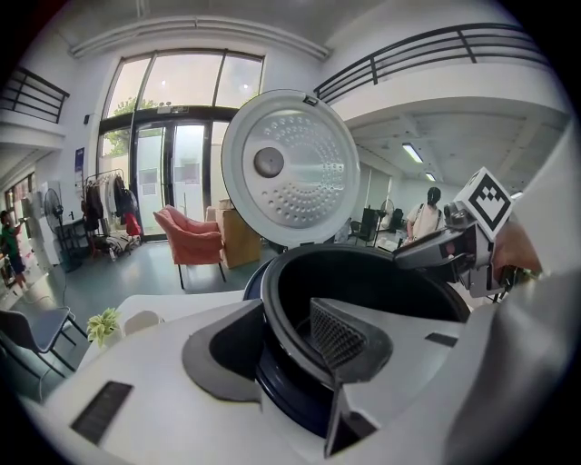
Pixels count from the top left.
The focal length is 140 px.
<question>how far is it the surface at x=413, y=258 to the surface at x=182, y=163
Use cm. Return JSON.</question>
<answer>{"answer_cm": 323.2}</answer>
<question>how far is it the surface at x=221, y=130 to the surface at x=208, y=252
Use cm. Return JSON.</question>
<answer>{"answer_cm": 249.3}</answer>
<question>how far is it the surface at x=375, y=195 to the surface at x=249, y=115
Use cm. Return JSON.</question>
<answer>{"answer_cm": 555.5}</answer>
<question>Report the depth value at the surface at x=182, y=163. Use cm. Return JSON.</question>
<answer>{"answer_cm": 211.6}</answer>
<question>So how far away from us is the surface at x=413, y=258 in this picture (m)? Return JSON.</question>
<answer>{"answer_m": 0.146}</answer>
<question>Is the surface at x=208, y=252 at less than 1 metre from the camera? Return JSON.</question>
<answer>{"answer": false}</answer>
